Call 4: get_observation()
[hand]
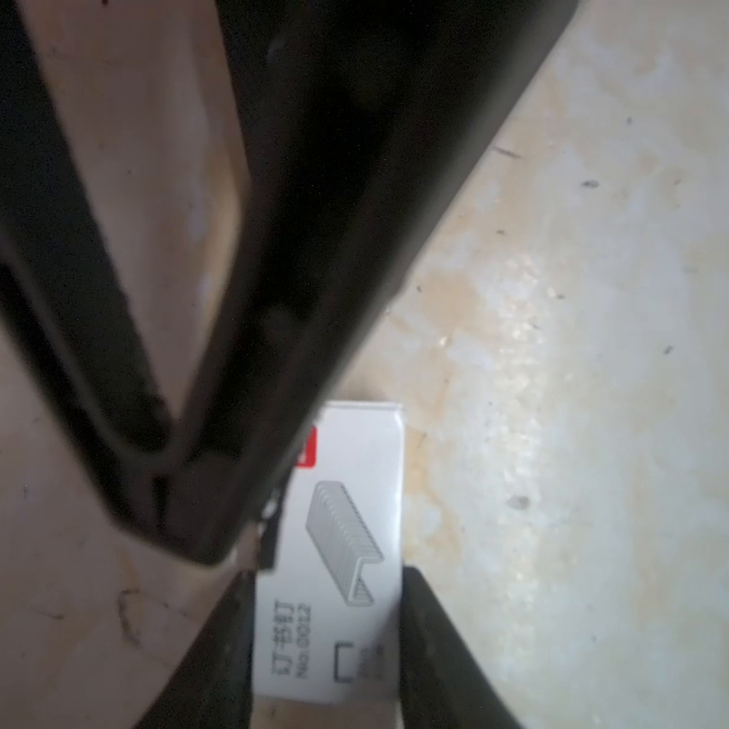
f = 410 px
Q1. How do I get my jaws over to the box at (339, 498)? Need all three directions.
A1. Right by 0.003 m / up by 0.026 m / forward by 0.002 m

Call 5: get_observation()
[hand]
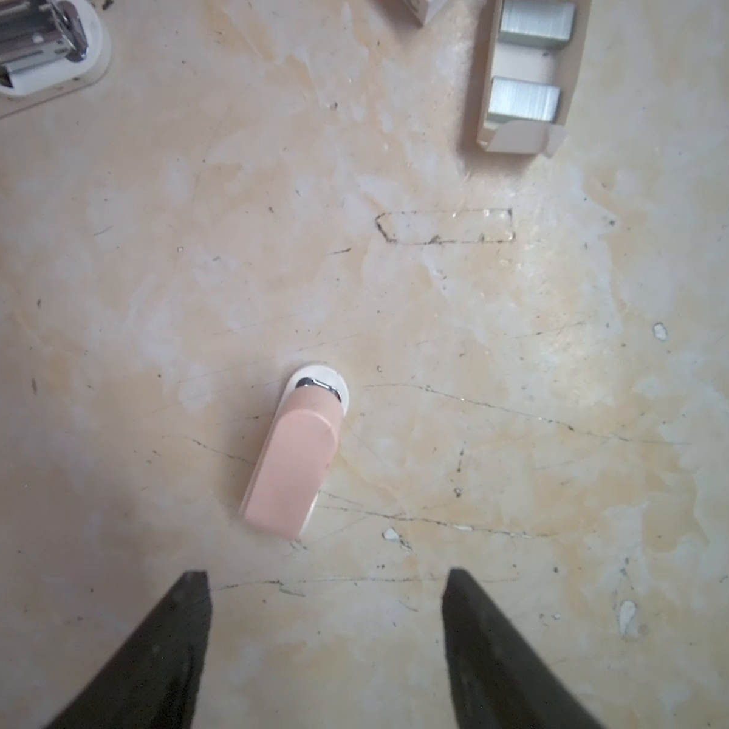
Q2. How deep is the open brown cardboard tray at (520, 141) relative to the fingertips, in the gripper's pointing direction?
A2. ~0.106 m

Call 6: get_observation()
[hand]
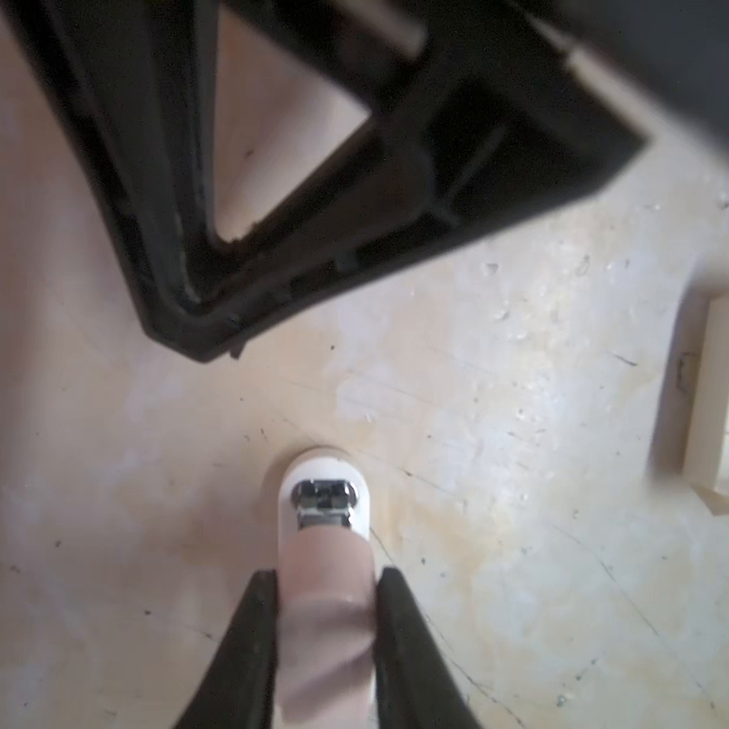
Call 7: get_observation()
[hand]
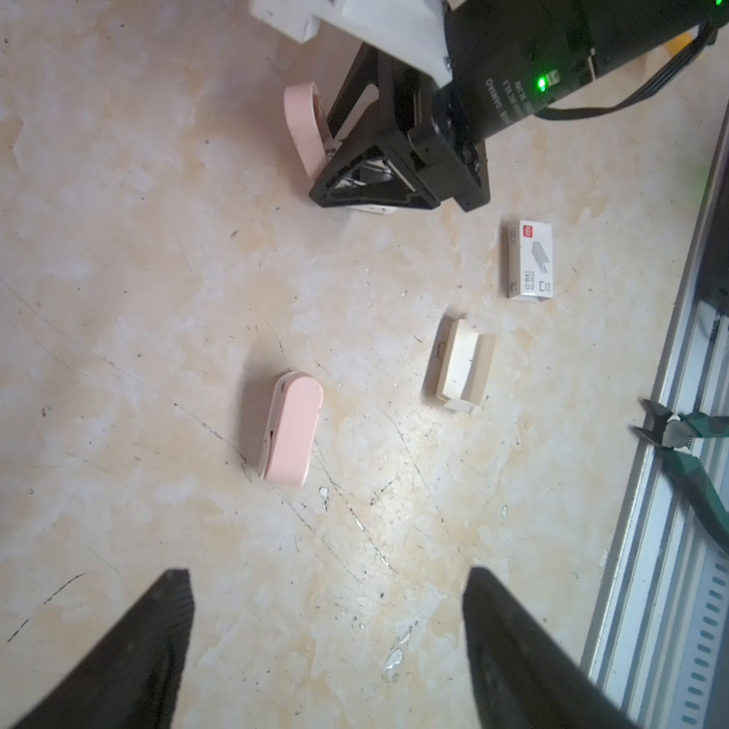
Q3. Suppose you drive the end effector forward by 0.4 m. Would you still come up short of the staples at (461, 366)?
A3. No

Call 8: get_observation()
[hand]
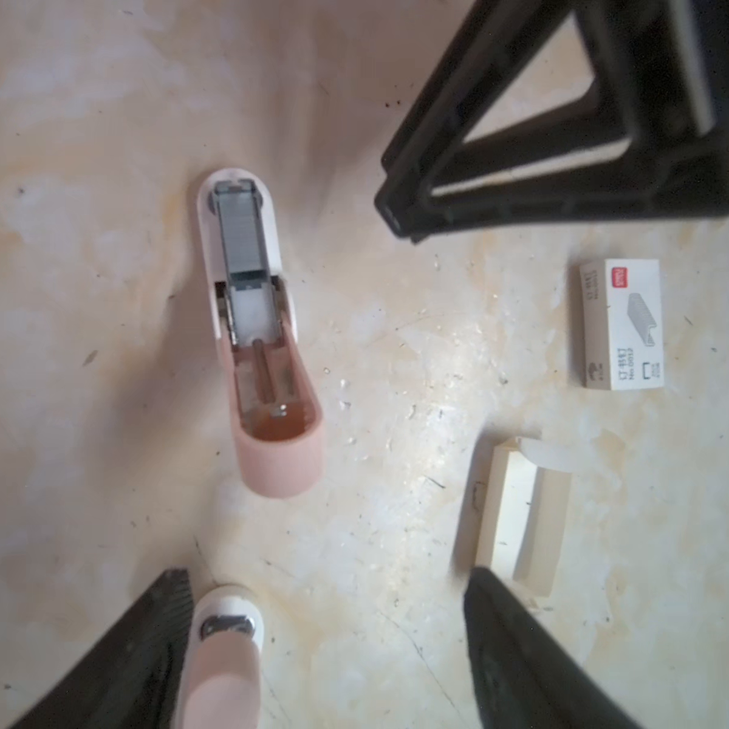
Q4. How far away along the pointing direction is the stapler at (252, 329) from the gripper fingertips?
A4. ~0.071 m

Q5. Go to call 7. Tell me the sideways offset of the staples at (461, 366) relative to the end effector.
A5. Right by 0.103 m

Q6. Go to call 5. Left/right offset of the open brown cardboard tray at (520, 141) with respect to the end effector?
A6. Right by 0.072 m

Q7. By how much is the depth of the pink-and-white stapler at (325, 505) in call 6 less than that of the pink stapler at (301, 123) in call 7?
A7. 0.140 m

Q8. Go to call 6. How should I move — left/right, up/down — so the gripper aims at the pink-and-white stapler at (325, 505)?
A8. Right by 0.000 m / up by 0.009 m

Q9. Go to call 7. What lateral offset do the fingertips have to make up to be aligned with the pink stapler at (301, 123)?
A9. Left by 0.012 m

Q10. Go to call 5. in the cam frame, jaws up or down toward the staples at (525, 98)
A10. Up

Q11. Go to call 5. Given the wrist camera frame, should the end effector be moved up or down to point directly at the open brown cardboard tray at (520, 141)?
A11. Up

